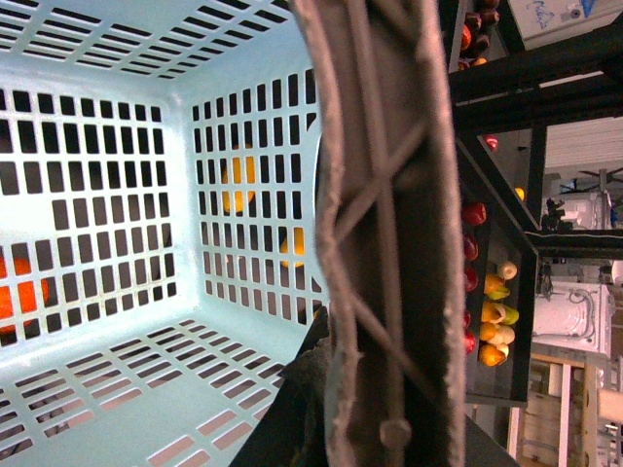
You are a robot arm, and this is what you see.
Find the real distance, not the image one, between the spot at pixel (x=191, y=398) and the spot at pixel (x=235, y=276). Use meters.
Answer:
Between the spot at pixel (x=191, y=398) and the spot at pixel (x=235, y=276), the distance is 0.106m.
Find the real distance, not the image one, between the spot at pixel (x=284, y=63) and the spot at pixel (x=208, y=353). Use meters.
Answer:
Between the spot at pixel (x=284, y=63) and the spot at pixel (x=208, y=353), the distance is 0.219m.
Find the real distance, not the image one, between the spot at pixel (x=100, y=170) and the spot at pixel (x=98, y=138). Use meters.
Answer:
Between the spot at pixel (x=100, y=170) and the spot at pixel (x=98, y=138), the distance is 0.024m.
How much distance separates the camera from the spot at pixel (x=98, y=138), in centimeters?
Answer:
From the viewpoint of this photo, the spot at pixel (x=98, y=138) is 28.7cm away.
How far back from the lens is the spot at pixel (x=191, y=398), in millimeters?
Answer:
The spot at pixel (x=191, y=398) lies at roughly 255mm from the camera.
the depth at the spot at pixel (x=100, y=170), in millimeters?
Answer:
The range from the camera to the spot at pixel (x=100, y=170) is 291mm.
